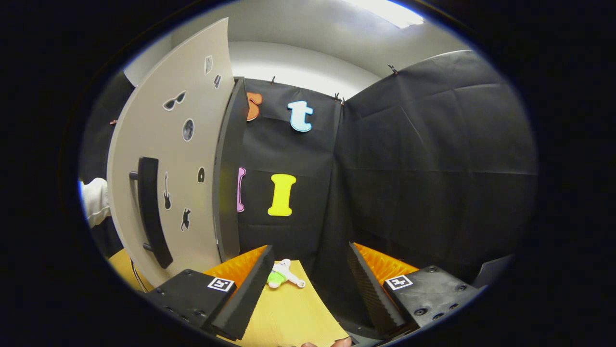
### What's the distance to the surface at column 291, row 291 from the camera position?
about 53.8 centimetres

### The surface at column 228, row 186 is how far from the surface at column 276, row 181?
about 53.5 centimetres

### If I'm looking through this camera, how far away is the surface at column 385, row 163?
about 76.0 centimetres

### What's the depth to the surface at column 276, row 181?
about 106.8 centimetres

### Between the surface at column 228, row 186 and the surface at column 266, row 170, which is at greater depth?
the surface at column 266, row 170

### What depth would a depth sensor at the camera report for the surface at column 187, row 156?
about 23.7 centimetres

